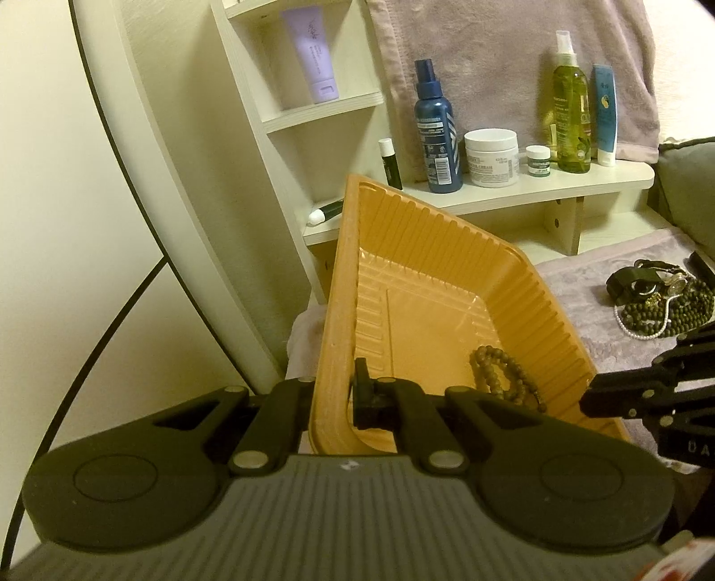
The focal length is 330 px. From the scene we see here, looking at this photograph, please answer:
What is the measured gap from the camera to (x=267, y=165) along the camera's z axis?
30.1 centimetres

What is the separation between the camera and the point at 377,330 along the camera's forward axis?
231 mm

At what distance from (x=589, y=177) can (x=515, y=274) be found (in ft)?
0.546

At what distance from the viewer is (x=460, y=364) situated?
240 millimetres

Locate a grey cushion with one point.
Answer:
(688, 179)

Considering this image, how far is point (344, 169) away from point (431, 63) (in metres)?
0.170

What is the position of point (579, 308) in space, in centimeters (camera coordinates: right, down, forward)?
(23.5, 2.5, 28.1)

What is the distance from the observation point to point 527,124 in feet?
1.085

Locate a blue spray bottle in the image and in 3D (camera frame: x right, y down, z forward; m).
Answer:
(436, 134), at (0.088, -0.153, 0.308)

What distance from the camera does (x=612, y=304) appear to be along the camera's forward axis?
0.267 m

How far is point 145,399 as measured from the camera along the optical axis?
1.068 ft

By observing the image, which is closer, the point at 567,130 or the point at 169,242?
the point at 567,130

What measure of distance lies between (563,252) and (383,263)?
24.9 centimetres

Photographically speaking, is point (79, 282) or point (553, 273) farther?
point (553, 273)

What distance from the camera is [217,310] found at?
48.1cm

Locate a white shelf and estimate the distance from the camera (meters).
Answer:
(536, 188), 0.309 meters

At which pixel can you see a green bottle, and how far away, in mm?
(570,107), 277 mm

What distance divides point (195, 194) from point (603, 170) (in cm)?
54.7

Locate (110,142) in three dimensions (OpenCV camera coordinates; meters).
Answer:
(-0.303, -0.178, 0.308)

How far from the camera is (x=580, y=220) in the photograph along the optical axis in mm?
324

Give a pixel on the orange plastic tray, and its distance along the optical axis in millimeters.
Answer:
[429, 286], 311 millimeters

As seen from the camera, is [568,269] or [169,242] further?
[169,242]

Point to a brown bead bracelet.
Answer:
[505,373]
